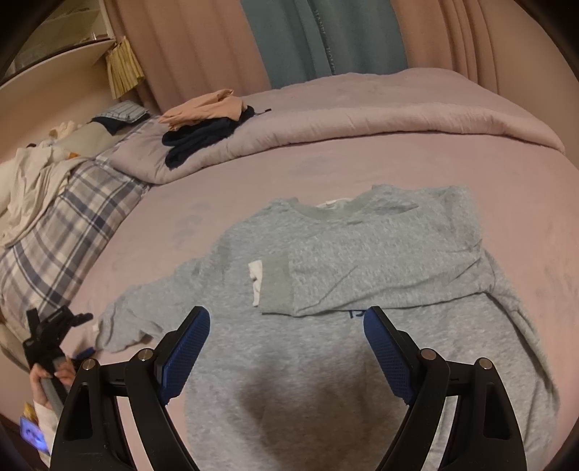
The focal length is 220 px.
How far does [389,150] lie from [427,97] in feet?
1.144

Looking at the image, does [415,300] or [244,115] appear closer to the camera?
[415,300]

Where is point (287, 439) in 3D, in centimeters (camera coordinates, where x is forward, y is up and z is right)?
(14.4, -16.7, -0.2)

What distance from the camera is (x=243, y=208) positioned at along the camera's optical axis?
16.64 inches

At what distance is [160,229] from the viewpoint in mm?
481

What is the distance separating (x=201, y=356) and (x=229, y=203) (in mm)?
316

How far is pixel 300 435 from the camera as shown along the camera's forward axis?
14.4 cm

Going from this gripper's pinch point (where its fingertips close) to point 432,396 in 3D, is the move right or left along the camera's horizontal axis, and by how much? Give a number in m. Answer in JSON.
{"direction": "right", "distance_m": 0.044}

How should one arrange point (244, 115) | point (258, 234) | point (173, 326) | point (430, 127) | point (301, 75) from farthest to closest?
1. point (301, 75)
2. point (244, 115)
3. point (430, 127)
4. point (258, 234)
5. point (173, 326)

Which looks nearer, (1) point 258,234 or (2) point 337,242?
(2) point 337,242

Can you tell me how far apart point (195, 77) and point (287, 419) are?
161.7 centimetres

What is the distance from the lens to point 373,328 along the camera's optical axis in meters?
0.101

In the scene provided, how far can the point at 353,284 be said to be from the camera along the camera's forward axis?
0.230 metres

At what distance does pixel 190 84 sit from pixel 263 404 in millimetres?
1607

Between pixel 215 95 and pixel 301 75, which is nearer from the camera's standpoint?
pixel 215 95

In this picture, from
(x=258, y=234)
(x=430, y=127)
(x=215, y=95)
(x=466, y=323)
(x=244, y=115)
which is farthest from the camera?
(x=244, y=115)

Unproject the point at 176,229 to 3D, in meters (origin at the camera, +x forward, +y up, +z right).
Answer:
(0.453, 0.043, -0.253)

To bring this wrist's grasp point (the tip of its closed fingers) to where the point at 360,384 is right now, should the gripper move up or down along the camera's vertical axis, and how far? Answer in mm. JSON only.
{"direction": "down", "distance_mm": 83}

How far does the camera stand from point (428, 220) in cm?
25.9

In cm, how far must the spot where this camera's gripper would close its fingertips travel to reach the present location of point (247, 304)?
14.9

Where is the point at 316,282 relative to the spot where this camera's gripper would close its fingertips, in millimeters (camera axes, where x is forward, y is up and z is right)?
(115, -1, 29)

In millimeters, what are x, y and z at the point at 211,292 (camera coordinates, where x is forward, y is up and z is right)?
(292, -59, -108)

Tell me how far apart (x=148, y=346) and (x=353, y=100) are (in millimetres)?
821

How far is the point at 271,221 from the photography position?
35.0cm

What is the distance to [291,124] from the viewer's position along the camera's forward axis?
532mm

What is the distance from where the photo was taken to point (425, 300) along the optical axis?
0.197 m

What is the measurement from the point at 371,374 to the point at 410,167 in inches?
14.60
